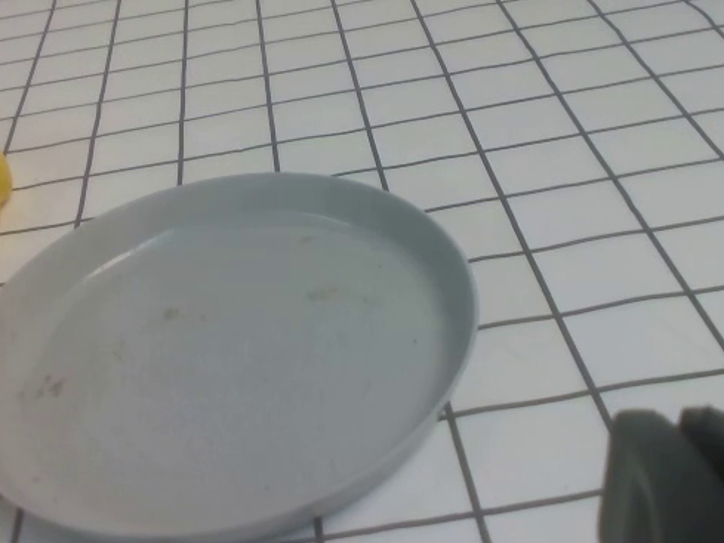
the grey-blue plate @ (218, 354) z distance from camera: 33.8 cm
est. distance the grey-blue plate @ (218, 354) to point (18, 65): 33.3 cm
distance from camera to point (18, 65): 57.8 cm
closer: point (27, 474) or point (225, 127): point (27, 474)
point (225, 127) distance from point (541, 62): 17.1 cm
point (342, 434) depth (from camera): 30.0 cm
point (541, 62) range from camera: 48.8 cm
point (237, 80) vs point (196, 415) nearer: point (196, 415)
